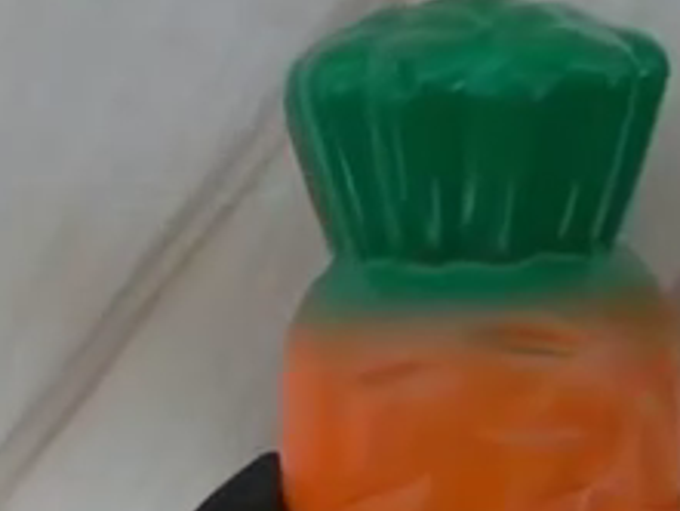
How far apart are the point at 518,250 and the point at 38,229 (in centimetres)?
5.7

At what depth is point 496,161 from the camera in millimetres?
82

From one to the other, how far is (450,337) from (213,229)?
0.039 meters

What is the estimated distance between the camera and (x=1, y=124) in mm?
112

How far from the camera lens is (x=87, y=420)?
118 mm

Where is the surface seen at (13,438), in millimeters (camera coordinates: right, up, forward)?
(-39, -22, 120)

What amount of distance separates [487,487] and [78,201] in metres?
0.058

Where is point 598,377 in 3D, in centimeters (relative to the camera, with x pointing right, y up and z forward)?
(2.1, -1.0, 8.0)

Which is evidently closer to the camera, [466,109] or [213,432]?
[466,109]

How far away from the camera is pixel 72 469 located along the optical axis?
120 mm

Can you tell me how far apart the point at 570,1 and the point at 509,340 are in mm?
42

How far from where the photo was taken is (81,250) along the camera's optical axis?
114 mm

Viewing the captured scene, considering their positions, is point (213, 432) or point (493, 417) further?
point (213, 432)

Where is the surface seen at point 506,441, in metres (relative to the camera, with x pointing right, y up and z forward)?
(0.013, -0.015, 0.079)

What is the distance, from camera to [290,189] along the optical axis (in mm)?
110

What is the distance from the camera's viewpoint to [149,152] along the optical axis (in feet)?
0.365

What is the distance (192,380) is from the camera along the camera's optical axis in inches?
4.57

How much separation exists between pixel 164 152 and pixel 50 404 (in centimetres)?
3.3

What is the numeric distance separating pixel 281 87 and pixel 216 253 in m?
0.020

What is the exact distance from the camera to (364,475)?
8.1 cm

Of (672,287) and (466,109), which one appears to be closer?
(466,109)
